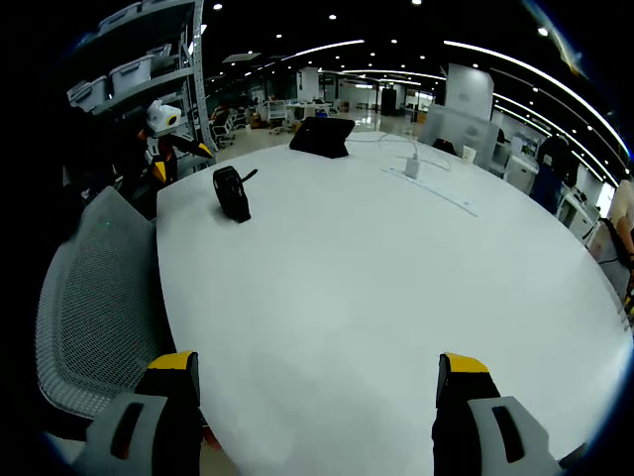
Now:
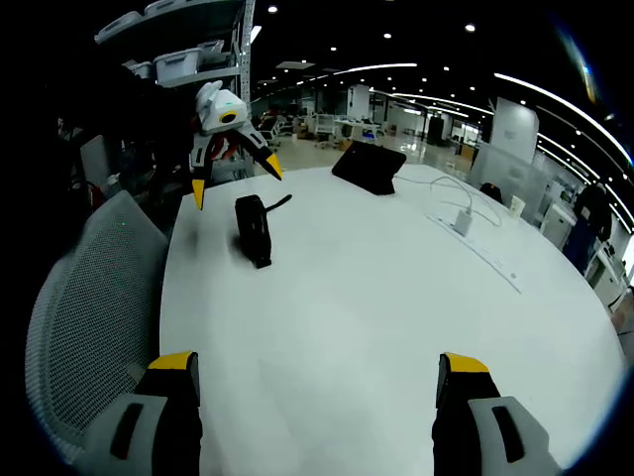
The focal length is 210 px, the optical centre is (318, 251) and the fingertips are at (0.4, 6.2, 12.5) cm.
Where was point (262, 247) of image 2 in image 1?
[240, 207]
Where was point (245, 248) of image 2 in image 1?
[226, 210]
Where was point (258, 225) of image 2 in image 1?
[235, 187]
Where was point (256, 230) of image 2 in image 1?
[234, 192]
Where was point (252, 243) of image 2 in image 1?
[232, 204]
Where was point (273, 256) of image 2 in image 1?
[251, 212]
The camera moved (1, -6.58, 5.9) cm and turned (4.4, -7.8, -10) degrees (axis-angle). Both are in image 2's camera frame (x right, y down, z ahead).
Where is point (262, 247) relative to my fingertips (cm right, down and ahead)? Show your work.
Same point in image 1: (240, 207)
Lens distortion: too large to triangulate
Depth by eye ≈ 31.5 cm
Right of the camera ≈ -8.7 cm
Down from the camera ≈ -0.7 cm
Offset = (right, down, depth) - fingertips = (-8.7, -0.7, 31.5) - (0.4, 6.2, 12.5) = (-9.1, -6.9, 19.0) cm
Is that point where the fingertips would close? no
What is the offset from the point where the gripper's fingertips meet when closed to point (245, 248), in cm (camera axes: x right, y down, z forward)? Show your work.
Same point in image 1: (226, 210)
Lens distortion: too large to triangulate
Depth by eye ≈ 33.5 cm
Right of the camera ≈ -12.3 cm
Down from the camera ≈ -0.5 cm
Offset = (right, down, depth) - fingertips = (-12.3, -0.5, 33.5) - (0.4, 6.2, 12.5) = (-12.7, -6.7, 21.0) cm
Is that point where the fingertips would close? no
